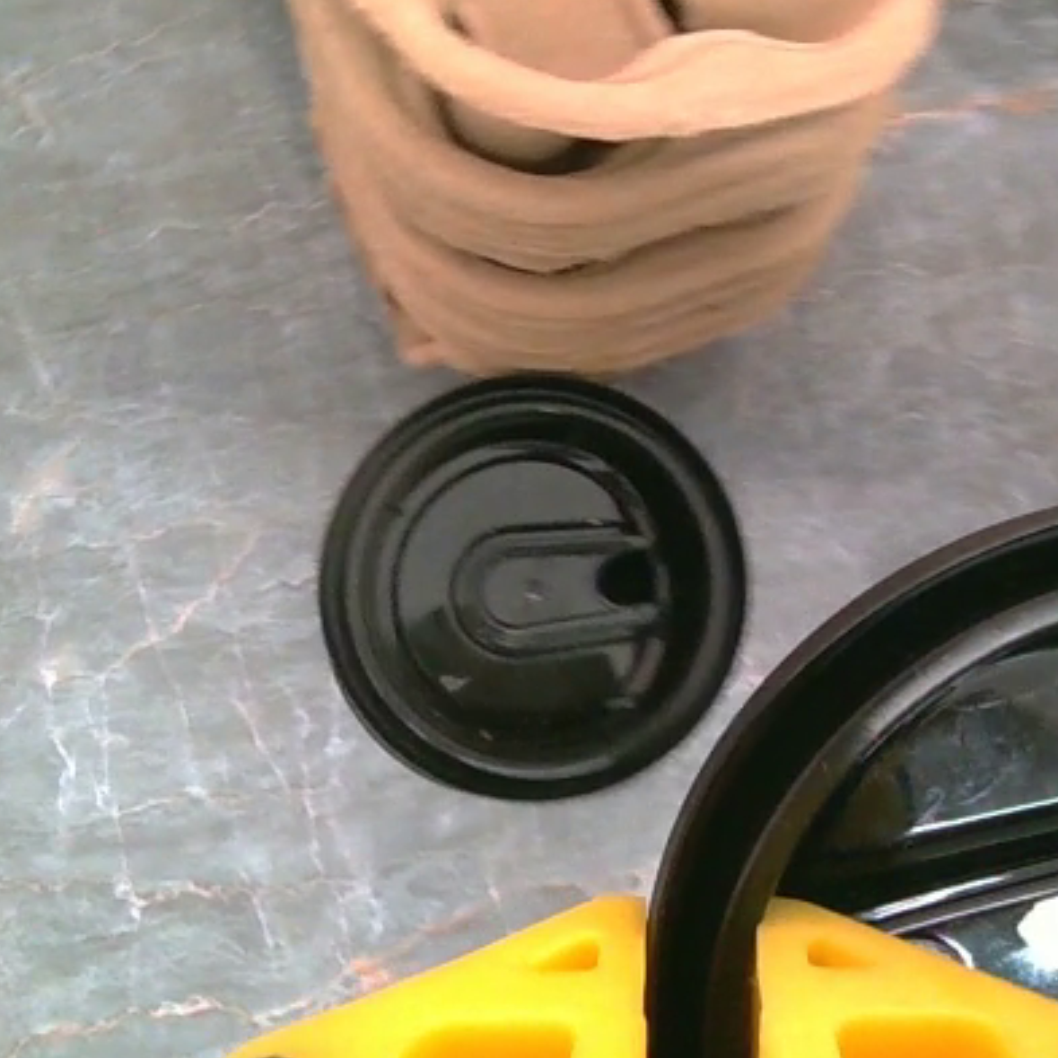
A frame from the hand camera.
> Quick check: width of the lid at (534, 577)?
about 8.8 cm
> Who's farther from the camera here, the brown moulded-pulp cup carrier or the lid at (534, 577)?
the lid
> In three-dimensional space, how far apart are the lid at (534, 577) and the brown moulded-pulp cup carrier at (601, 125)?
about 10.9 cm
